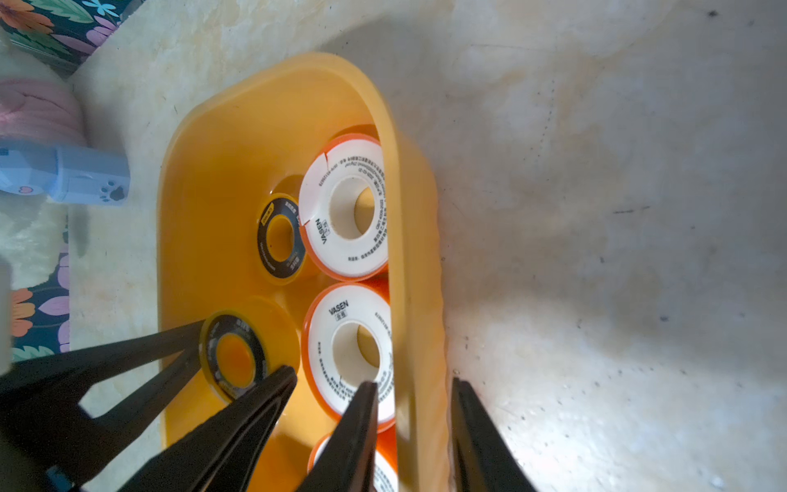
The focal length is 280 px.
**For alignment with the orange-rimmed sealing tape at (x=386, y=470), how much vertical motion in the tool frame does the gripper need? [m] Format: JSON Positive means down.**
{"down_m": 0.062}

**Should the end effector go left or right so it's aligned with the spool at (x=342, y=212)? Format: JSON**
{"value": "left"}

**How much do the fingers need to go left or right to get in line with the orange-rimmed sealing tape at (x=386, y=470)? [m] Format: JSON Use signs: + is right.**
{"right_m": -0.008}

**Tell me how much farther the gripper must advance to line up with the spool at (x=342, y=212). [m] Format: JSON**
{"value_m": 0.081}

